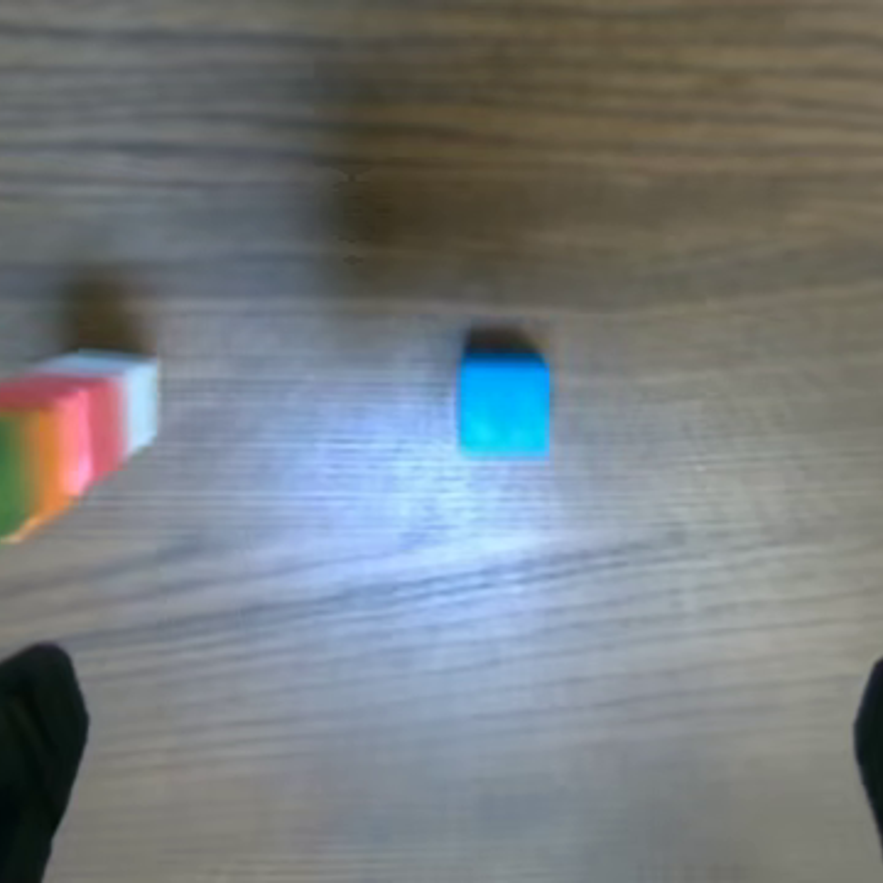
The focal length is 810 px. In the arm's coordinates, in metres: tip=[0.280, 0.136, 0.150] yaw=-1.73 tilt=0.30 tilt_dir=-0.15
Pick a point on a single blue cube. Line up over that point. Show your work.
Single blue cube: pixel (501, 398)
Where the gripper would land: (474, 463)
Offset right in the picture ≈ 0.007 m
Offset up in the picture ≈ 0.019 m
Picture right, in the arm's axes = (cos(yaw), sin(yaw)) = (cos(-1.73), sin(-1.73)) = (-0.159, -0.987)
Picture up, in the arm's axes = (-sin(yaw), cos(yaw)) = (0.987, -0.159)
Move = offset right × picture right + offset up × picture up = 0.007 × (-0.159, -0.987) + 0.019 × (0.987, -0.159) = (0.018, -0.010) m
Goal = tip + move = (0.280, 0.136) + (0.018, -0.010) = (0.298, 0.126) m
Distance to move = √(0.018² + (-0.010)²) = 0.021 m
Lined up to begin with (within 0.02 m)? 0.021 ≥ 0.02, so no
